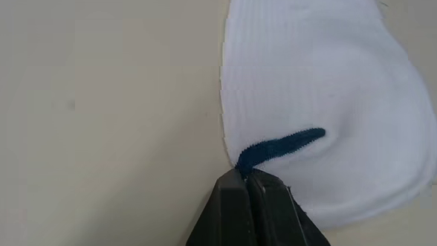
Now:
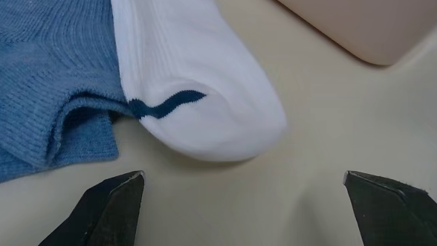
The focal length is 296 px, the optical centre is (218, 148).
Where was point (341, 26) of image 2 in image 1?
out of view
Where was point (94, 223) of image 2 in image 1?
on the gripper
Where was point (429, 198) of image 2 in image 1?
on the gripper
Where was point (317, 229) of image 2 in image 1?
out of view
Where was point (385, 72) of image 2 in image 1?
out of view
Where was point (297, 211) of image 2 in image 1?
out of view
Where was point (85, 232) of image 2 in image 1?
on the gripper
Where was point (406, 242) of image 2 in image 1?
on the gripper
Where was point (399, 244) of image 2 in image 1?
on the gripper
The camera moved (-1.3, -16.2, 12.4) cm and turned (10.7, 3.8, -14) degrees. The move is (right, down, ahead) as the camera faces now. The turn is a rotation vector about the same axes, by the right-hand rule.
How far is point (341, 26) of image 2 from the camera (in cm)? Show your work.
In image 1: out of view, so can't triangulate
Estimated depth ≈ 19.8 cm
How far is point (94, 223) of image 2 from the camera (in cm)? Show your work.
In image 1: it moves with the camera, so can't triangulate
Estimated depth ≈ 6.4 cm
